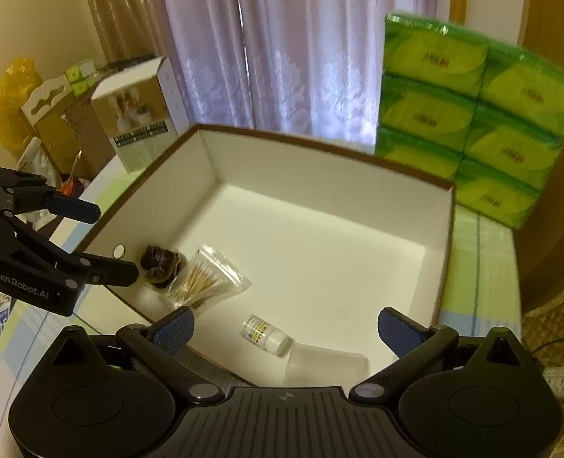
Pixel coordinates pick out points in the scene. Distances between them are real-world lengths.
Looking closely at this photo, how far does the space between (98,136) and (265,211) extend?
103.1 cm

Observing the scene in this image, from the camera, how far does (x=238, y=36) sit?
1.065 m

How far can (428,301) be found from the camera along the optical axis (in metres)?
0.212

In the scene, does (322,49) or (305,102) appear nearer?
(322,49)

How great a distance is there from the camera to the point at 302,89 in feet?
4.132

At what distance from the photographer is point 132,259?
1.064 ft

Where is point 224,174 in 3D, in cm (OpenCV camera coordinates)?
(-8.8, -8.4, 42.8)

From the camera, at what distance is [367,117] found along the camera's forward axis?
4.062ft

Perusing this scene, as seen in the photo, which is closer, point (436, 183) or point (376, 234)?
point (436, 183)

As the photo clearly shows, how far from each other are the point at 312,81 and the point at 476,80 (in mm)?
1117

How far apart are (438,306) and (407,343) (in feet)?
0.355

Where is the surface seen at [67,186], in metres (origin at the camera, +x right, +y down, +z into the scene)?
(-0.862, -0.180, 0.886)

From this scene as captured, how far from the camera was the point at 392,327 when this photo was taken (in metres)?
0.110

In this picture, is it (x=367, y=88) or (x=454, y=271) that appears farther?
(x=367, y=88)

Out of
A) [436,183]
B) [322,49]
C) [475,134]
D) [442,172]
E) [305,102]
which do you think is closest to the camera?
[436,183]

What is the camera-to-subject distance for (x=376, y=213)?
336 millimetres

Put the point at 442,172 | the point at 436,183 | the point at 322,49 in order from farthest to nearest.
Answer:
the point at 322,49 > the point at 442,172 > the point at 436,183

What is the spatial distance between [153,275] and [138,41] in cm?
164.8

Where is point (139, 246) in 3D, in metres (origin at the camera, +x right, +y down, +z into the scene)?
(-0.184, 0.021, 0.331)

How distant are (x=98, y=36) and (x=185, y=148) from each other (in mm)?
1699

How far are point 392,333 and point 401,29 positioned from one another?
33.5 cm

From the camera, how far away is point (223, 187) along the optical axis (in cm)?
44.1

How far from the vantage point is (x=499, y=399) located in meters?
0.041
